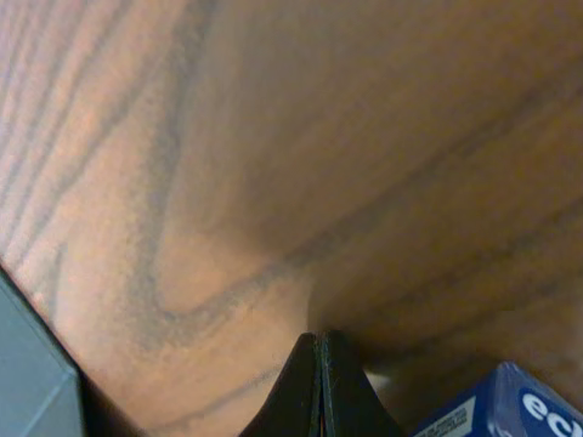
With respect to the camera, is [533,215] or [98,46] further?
[98,46]

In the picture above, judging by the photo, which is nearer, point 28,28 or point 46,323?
point 28,28

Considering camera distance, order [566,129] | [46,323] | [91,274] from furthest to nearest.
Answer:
1. [46,323]
2. [91,274]
3. [566,129]

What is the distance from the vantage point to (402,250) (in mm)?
80

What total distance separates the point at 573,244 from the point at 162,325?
11.5cm

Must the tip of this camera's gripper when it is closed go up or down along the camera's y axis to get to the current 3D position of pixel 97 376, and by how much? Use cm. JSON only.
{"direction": "down", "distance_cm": 2.9}

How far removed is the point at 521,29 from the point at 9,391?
26.7cm

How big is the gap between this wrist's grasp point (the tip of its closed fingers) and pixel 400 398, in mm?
22

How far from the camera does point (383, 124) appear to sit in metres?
0.074

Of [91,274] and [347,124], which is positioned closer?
[347,124]

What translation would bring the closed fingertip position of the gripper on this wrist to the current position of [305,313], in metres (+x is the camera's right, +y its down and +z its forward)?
(-0.002, -0.011, 0.003)

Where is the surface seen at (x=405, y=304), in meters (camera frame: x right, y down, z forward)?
(0.024, 0.018, 0.083)

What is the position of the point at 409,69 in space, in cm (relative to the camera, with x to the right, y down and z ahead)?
(2.1, -2.7, 6.9)

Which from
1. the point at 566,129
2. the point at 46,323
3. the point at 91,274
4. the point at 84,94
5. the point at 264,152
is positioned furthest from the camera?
the point at 46,323

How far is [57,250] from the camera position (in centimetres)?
14.7

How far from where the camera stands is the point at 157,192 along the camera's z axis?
0.365ft

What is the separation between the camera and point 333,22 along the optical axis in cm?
7.3

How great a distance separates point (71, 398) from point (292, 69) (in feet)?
0.554

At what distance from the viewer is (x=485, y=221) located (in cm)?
7.0

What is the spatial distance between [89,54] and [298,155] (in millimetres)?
67

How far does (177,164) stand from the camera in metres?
0.104

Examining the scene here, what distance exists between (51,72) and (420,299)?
0.394 feet

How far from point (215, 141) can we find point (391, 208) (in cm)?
4.5

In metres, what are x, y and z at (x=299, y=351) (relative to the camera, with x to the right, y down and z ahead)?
(0.002, 0.027, 0.080)

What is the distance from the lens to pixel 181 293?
12.0 centimetres

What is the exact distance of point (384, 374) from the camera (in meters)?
0.092

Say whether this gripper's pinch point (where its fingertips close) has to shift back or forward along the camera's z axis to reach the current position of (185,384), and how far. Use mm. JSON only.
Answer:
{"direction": "forward", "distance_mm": 38}
